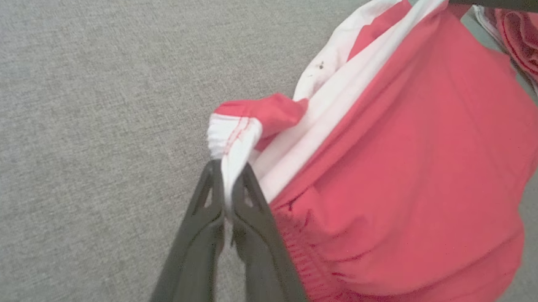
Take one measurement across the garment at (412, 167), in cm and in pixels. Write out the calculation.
Physical size ~ 15.7 cm
Endpoints: (327, 43), (499, 294)
Apparent size = sqrt((499 - 327)**2 + (294 - 43)**2) = 304 px
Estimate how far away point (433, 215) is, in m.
0.125
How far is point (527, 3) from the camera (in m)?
0.210
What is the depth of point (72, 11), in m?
0.169
